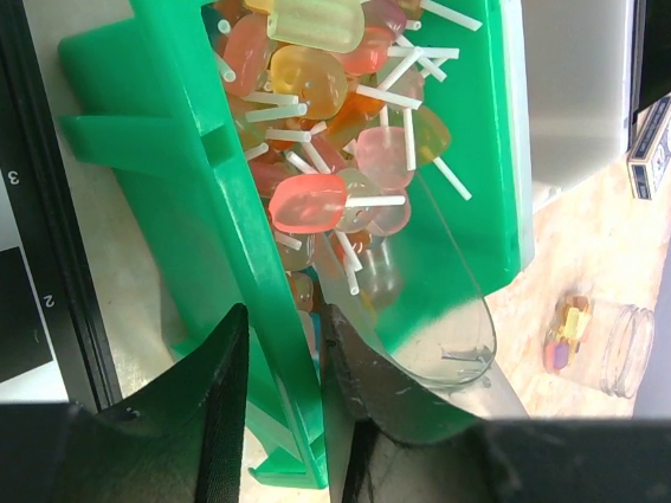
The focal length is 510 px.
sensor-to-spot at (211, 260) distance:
13.9 centimetres
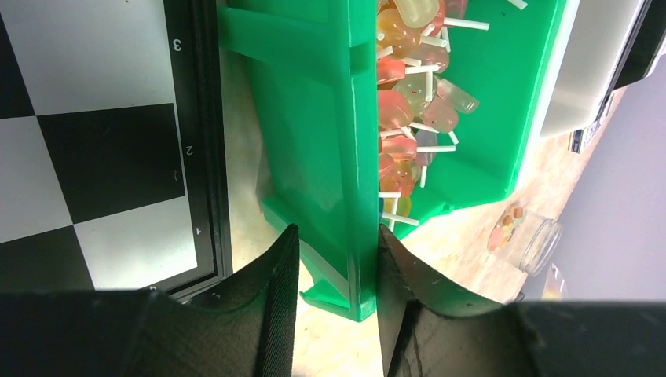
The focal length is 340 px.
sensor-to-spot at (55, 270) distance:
10.7 centimetres
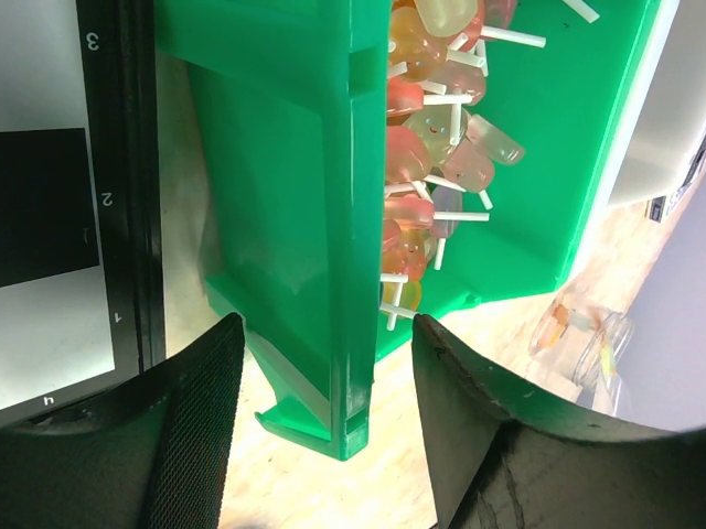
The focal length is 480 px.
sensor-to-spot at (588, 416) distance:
7.6 centimetres
